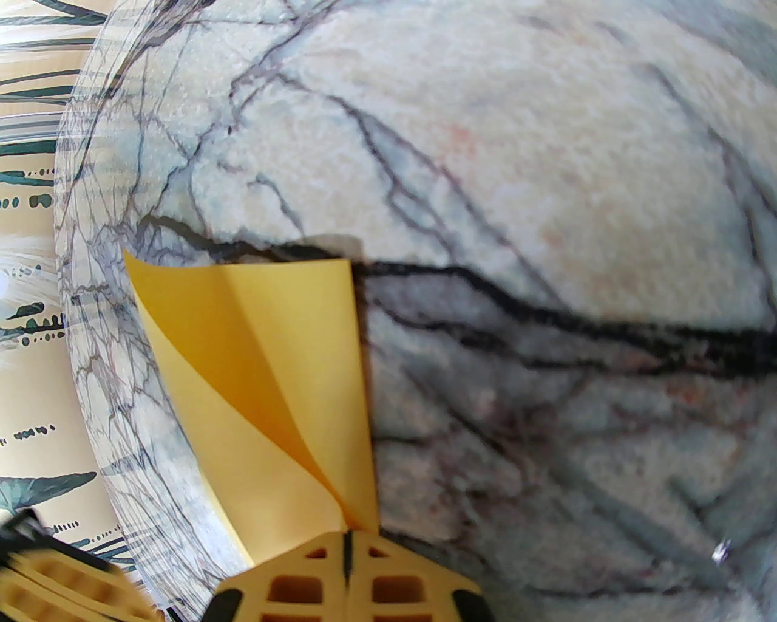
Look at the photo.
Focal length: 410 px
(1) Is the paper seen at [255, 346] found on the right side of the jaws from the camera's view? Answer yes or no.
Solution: no
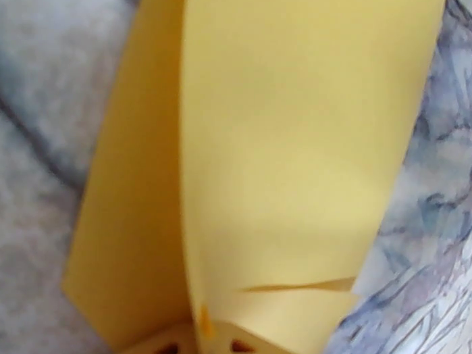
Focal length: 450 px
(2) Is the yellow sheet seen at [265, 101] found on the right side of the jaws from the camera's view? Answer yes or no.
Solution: yes
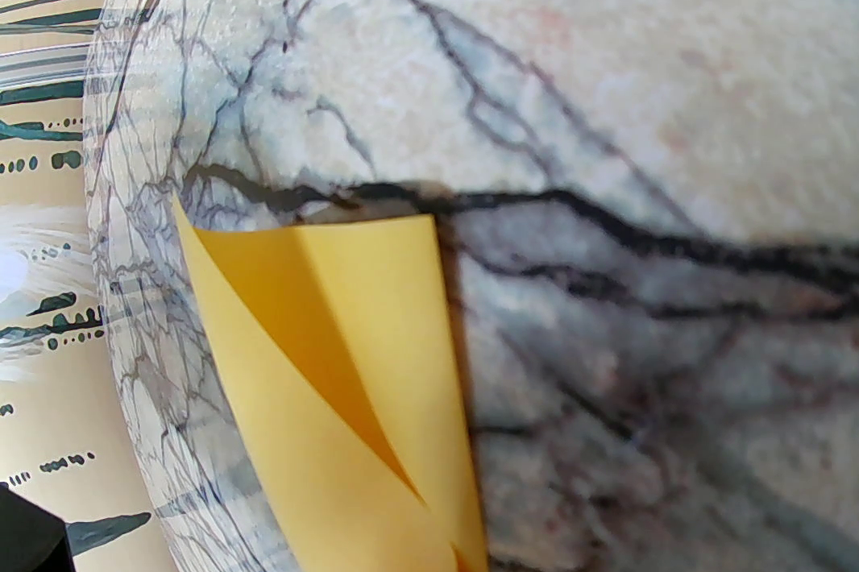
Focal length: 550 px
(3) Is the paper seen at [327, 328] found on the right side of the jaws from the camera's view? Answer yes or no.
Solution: no
